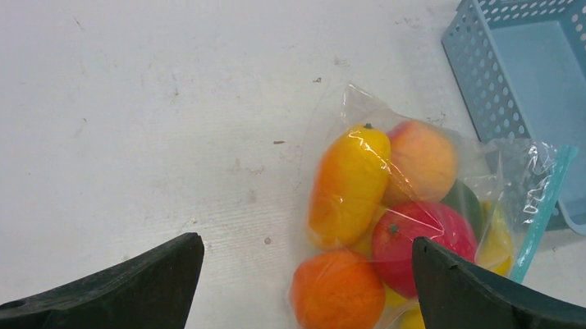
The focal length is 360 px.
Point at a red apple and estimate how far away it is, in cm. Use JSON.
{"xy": [418, 219], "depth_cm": 25.4}
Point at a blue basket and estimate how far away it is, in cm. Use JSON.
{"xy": [558, 63], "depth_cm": 48.1}
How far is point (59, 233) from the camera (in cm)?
34.1
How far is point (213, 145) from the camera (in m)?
0.38
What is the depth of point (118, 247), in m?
0.35
